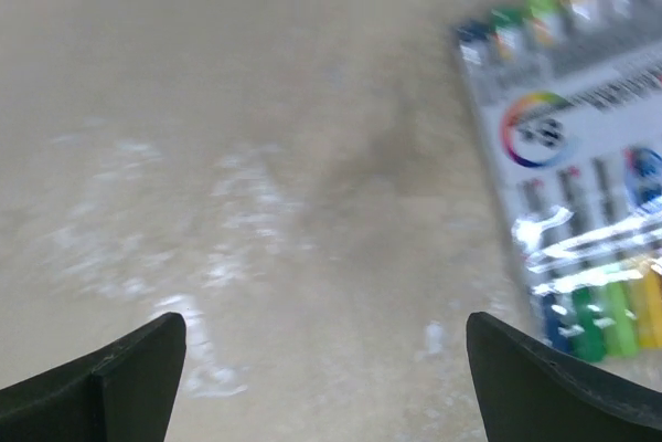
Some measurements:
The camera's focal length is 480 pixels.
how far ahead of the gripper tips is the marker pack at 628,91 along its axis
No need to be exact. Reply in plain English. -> About 66 mm, forward only.
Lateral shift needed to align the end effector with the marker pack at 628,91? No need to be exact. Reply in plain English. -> For the marker pack at 628,91: 102 mm right.
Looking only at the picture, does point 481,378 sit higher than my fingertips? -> No.
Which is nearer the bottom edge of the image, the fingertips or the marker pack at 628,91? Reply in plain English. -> The fingertips are nearer the bottom of the image than the marker pack at 628,91.
